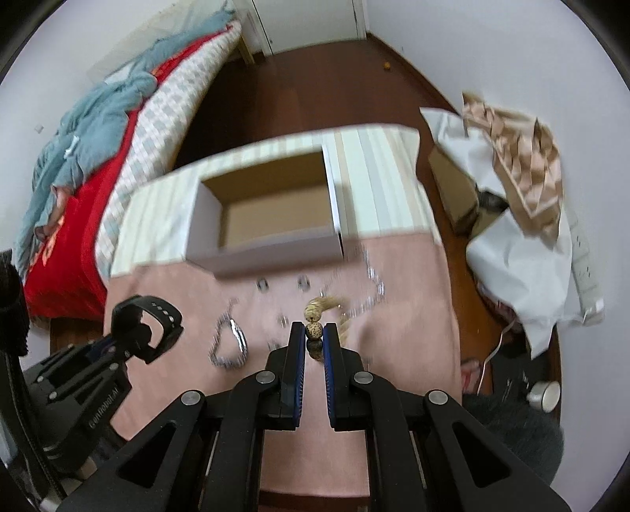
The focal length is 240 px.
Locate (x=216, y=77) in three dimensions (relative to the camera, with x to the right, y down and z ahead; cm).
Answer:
(-84.8, -167.8, 152.5)

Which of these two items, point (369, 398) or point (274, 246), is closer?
point (369, 398)

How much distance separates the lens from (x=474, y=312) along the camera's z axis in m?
0.620

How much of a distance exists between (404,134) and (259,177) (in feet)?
0.893

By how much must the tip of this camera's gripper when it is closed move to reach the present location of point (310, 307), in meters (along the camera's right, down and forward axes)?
(-0.002, -0.015, 0.004)

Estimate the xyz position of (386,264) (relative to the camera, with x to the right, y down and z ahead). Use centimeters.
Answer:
(8.7, -0.4, 27.9)

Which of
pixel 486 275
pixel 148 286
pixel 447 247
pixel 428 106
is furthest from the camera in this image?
pixel 428 106

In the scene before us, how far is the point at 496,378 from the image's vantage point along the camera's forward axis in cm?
52.4

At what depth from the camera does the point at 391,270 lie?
0.275 metres

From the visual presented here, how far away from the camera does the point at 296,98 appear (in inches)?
44.76

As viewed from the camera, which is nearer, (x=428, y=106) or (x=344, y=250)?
(x=344, y=250)

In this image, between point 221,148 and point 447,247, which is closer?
point 447,247

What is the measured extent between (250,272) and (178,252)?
143 mm

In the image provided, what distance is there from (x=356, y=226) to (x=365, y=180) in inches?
3.02

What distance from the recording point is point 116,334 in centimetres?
13.9

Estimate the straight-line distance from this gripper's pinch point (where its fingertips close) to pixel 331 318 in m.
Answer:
0.120

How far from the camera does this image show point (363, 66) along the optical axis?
1.183 meters

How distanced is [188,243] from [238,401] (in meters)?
0.250

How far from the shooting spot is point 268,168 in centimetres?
29.6

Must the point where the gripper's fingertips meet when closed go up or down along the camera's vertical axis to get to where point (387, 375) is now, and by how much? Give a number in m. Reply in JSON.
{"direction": "down", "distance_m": 0.080}

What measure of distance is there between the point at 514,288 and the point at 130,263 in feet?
2.843

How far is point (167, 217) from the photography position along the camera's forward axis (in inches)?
14.69

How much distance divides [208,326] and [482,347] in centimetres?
73.0

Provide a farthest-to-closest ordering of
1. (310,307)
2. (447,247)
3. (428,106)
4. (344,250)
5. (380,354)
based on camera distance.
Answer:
1. (428,106)
2. (447,247)
3. (344,250)
4. (380,354)
5. (310,307)

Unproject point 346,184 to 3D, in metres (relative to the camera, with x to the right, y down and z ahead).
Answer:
(0.048, -0.117, 0.327)

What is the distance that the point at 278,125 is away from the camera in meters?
1.064

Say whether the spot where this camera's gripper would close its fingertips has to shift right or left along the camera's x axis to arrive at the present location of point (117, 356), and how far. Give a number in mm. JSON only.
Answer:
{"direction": "left", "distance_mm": 133}
